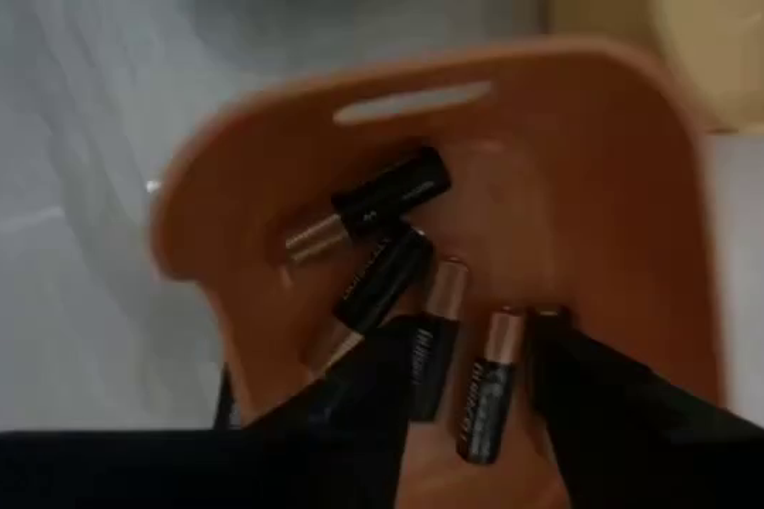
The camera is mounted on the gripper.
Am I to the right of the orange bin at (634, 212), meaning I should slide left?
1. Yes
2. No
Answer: 2.
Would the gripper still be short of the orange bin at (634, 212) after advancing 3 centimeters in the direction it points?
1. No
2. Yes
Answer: 1.
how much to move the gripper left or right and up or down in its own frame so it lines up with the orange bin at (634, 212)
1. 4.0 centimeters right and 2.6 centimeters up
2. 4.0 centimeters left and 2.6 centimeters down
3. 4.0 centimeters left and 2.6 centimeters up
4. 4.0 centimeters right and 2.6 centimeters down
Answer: 1.
